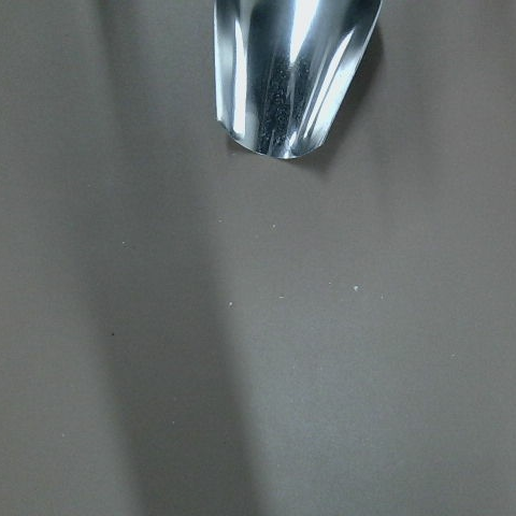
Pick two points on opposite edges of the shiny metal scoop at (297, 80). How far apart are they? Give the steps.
Actual size: about 8.3 cm
Endpoints: (215, 80), (352, 80)
Size in the image = 352 - 215 = 137 px
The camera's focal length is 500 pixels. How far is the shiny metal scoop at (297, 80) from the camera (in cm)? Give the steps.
Depth = focal length * actual size / size in the image = 500 * 8.3 / 137 = 30.3 cm
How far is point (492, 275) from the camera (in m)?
0.333
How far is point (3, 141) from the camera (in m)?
0.325
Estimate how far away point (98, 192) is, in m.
0.328
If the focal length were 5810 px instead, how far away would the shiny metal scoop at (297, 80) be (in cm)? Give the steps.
Depth = focal length * actual size / size in the image = 5810 * 8.3 / 137 = 352.0 cm
